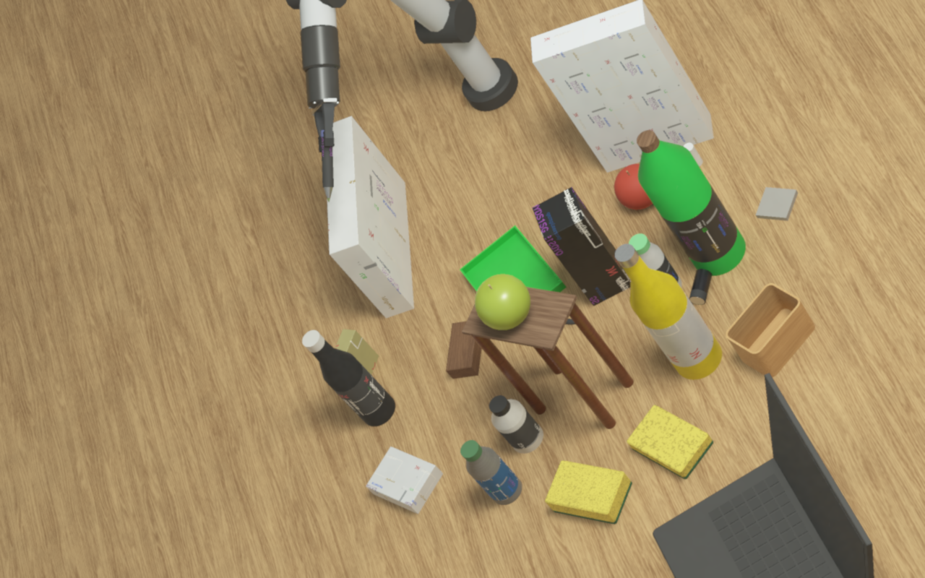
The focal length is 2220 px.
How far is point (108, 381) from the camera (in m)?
3.90
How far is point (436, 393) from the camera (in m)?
3.56
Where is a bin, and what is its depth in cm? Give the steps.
Location: (770, 329)
Edge pixels: (743, 362), (798, 297)
Apparent size = √((798 − 743)² + (362 − 297)²) = 85 px
Actual size ≈ 12.5 cm
Distance = focal length × actual size / apparent size = 2220 × 12.5 / 85 = 326.5 cm
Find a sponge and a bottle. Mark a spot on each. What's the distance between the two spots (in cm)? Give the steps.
Sponge: at (670, 441), depth ≈ 328.5 cm
Bottle: at (351, 381), depth ≈ 348.0 cm
Difference in the image plane ≈ 48.7 cm
Depth difference = 348.0 − 328.5 = 19.5 cm
Distance = √(difference in the image plane² + depth difference²) = √(48.7² + 19.5²) = 52.5 cm
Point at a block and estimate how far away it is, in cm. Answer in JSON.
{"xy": [462, 353], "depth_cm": 354.4}
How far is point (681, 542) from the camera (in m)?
3.20
